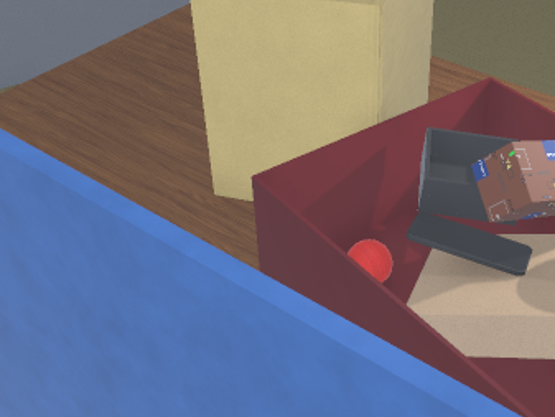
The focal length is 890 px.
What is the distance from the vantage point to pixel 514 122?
4.062 ft

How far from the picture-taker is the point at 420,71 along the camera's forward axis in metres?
1.40

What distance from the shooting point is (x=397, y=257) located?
120.9 centimetres

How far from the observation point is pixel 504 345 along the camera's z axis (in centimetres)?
94.5

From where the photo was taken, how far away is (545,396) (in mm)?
1001

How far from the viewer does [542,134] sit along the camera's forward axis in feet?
3.93

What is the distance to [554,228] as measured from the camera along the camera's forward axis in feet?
4.07

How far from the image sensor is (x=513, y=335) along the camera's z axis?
3.074 ft

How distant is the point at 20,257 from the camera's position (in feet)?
2.95
